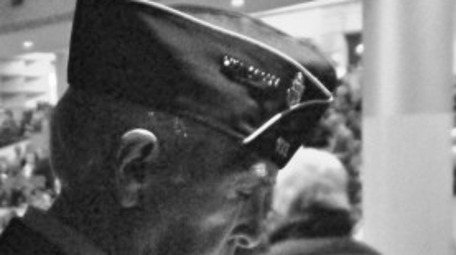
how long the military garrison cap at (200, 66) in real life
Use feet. Approximately 0.9 feet.
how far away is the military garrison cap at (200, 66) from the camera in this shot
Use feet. Estimated at 6.8 feet.
